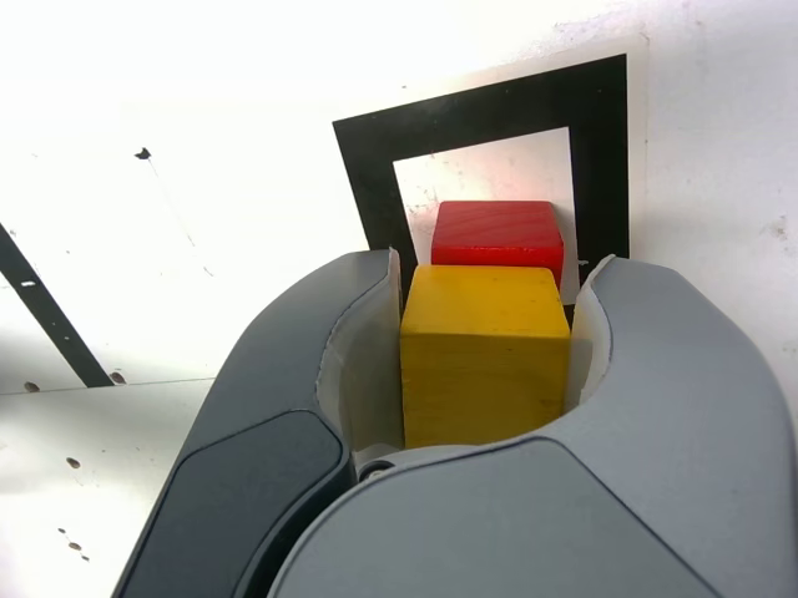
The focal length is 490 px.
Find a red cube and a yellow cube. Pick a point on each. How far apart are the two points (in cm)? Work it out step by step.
Red cube: at (496, 233), depth ≈ 15.4 cm
Yellow cube: at (484, 355), depth ≈ 11.2 cm
Gap in the image plane ≈ 3.6 cm
Depth gap = 15.4 − 11.2 = 4.2 cm
Distance = √(gap in the image plane² + depth gap²) = √(3.6² + 4.2²) = 5.5 cm
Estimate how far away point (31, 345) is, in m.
0.267
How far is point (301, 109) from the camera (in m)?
0.174
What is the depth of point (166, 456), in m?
0.300
